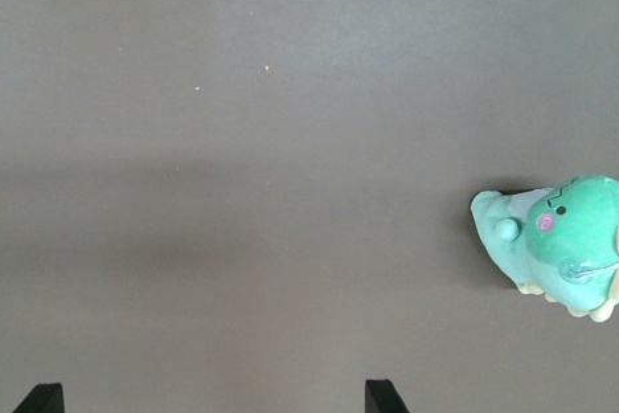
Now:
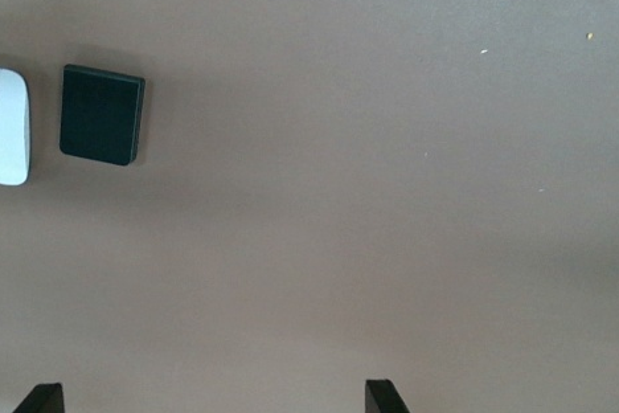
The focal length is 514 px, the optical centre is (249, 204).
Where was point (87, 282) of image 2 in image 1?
out of view
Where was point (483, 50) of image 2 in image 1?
[197, 88]
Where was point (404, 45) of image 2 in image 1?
[141, 92]
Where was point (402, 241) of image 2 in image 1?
[179, 238]
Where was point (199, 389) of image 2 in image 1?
hidden
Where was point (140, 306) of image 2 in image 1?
out of view
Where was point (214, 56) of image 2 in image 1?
[8, 119]
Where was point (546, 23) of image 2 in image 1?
[235, 62]
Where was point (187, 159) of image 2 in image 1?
[4, 200]
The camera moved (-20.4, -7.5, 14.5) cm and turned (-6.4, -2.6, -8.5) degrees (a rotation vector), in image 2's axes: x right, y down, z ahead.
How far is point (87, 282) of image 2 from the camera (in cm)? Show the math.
Same point in image 1: out of view, so can't triangulate
Depth ≈ 54.3 cm
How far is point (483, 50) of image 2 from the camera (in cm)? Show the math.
Same point in image 1: (197, 88)
Lens distortion: small
With the camera's turn undone = (197, 88) rotated by (6.4, 2.6, 8.5) degrees = (242, 22)
Parallax in x = 242 − 483 = -241 px
Pixels from centre = 242 − 249 = -7 px
Depth = (focal length × move right − pixels from centre × move ahead) ÷ parallax = (514 × (-20.4) − (-7) × 14.5) ÷ (-241) = (-10485.6 − (-101.5)) ÷ (-241) = -10384.1 ÷ (-241) = 43.1 cm
